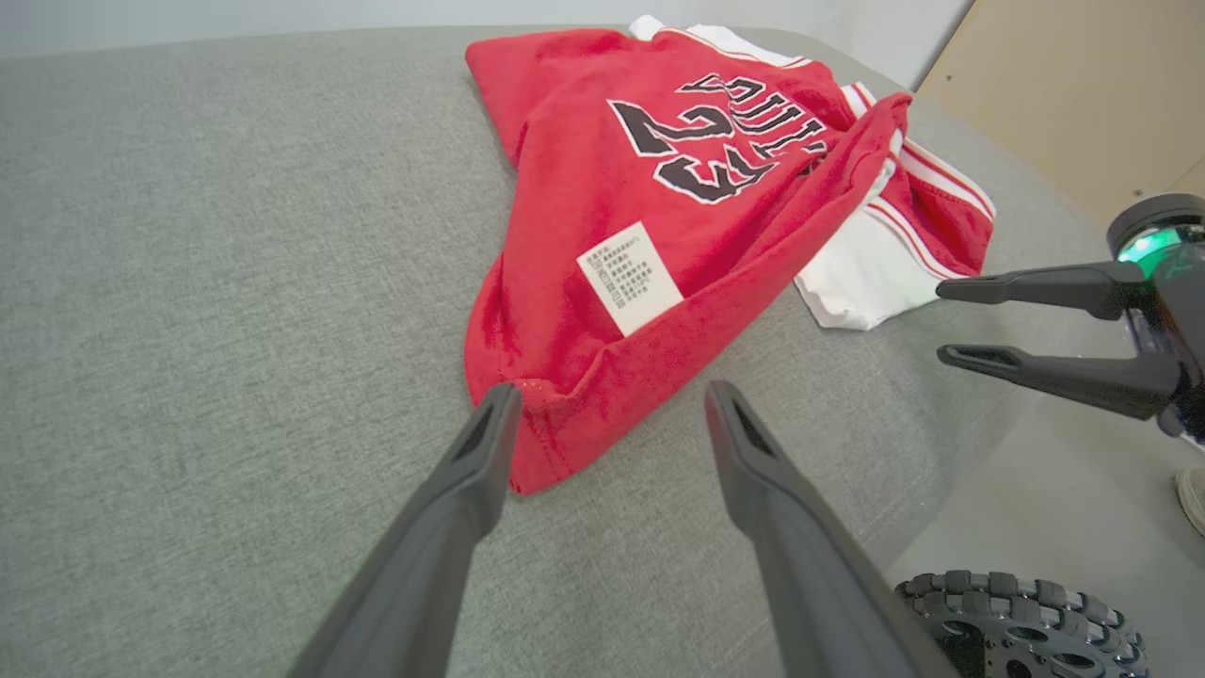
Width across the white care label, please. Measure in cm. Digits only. 2.5
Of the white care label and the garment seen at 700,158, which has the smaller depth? white care label
